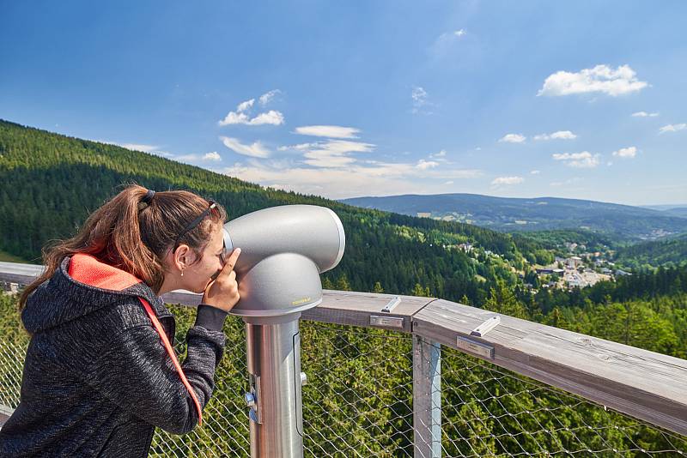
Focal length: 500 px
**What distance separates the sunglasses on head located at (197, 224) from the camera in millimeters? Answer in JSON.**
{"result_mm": 987}

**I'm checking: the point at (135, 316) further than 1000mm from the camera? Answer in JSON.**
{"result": false}

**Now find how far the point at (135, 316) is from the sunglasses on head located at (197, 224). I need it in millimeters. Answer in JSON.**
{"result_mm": 211}

